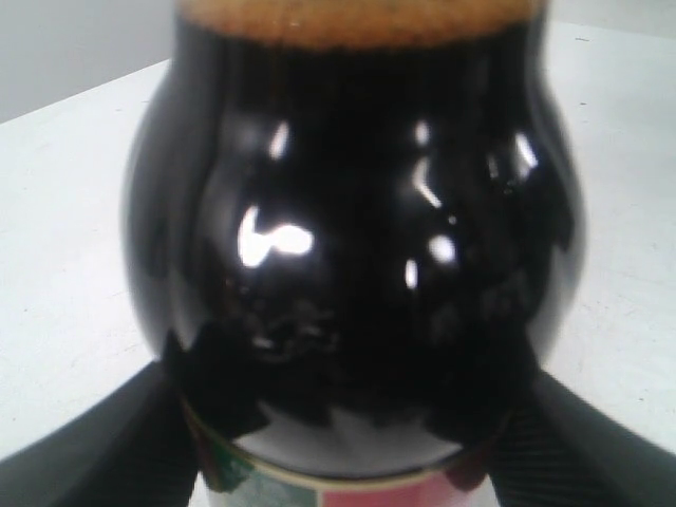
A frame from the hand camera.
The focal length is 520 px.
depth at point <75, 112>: 49.7 centimeters
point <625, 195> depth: 34.2 centimeters
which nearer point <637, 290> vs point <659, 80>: Point <637, 290>
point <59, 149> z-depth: 44.1 centimeters
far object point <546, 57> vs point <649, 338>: Point <546, 57>
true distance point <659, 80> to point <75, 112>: 54.5 centimeters
